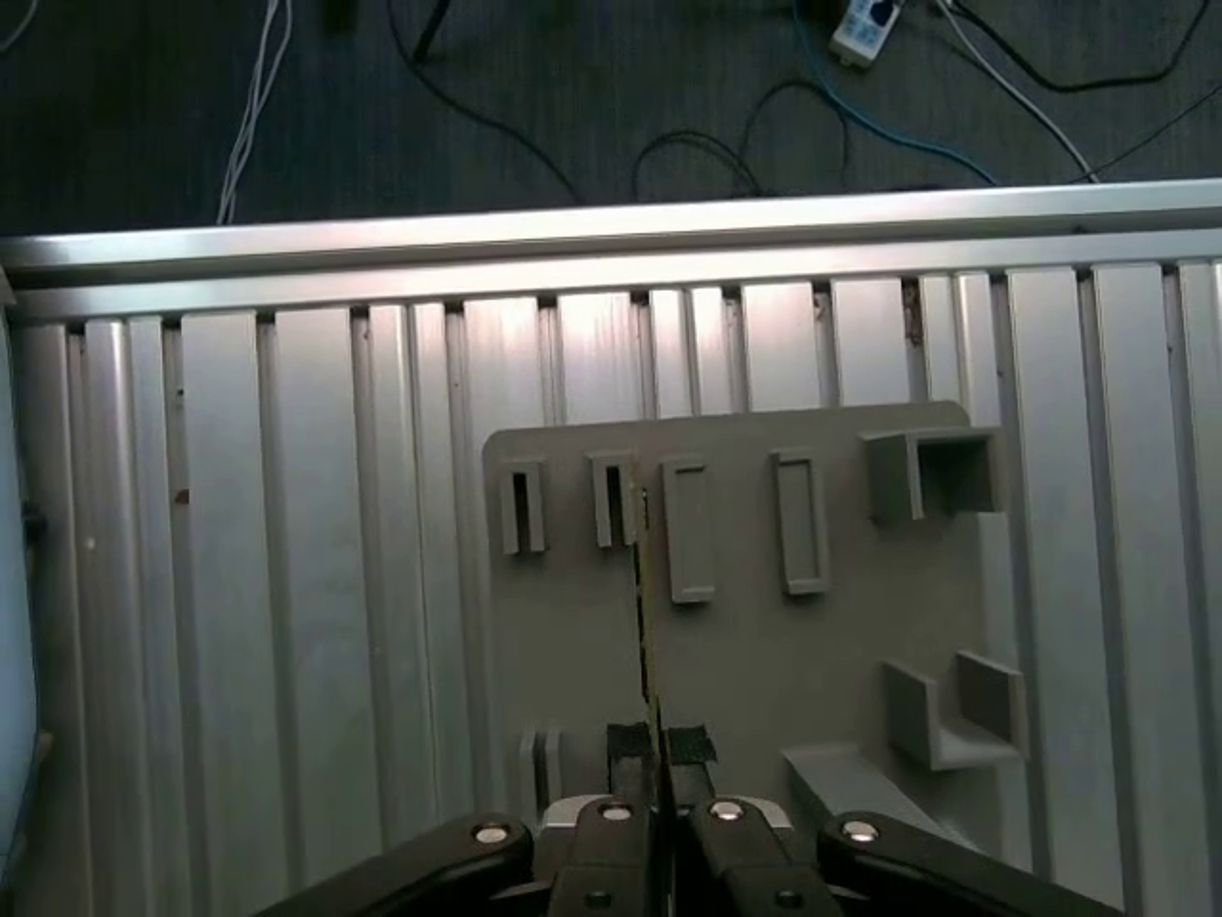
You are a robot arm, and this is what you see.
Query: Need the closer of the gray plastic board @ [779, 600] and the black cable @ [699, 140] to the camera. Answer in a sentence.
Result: Between the gray plastic board @ [779, 600] and the black cable @ [699, 140], the lens is nearest to the gray plastic board.
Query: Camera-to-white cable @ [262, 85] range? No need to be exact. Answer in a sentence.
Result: The distance between the lens and the white cable @ [262, 85] is 118 centimeters.
